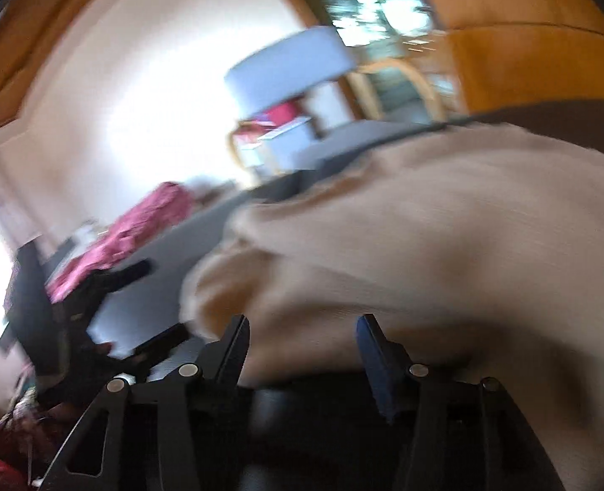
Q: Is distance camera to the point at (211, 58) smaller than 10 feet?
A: Yes
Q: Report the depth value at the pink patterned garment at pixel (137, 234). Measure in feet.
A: 4.8 feet
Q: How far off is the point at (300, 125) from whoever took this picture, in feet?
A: 6.6 feet
